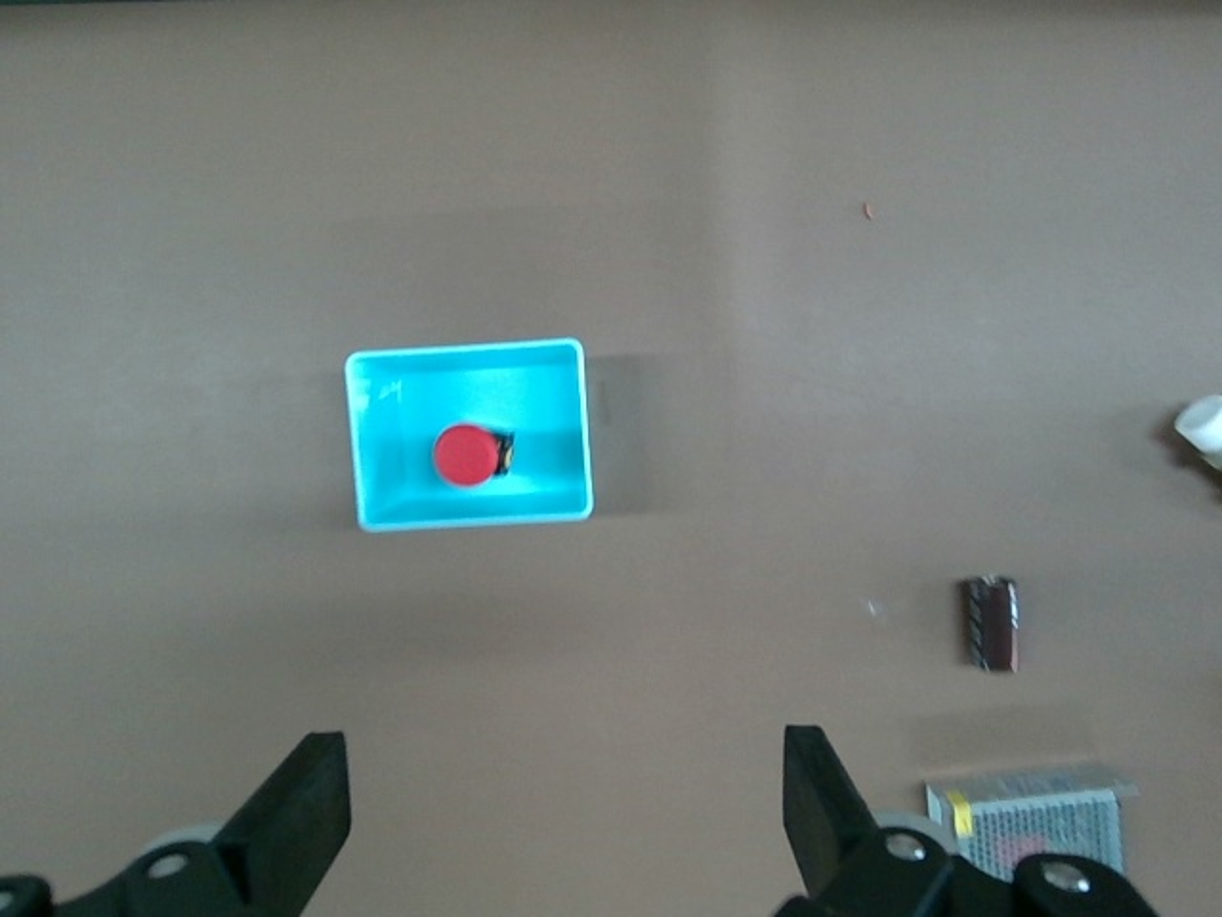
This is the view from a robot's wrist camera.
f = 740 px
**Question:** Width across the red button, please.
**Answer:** approximately 3.9 cm

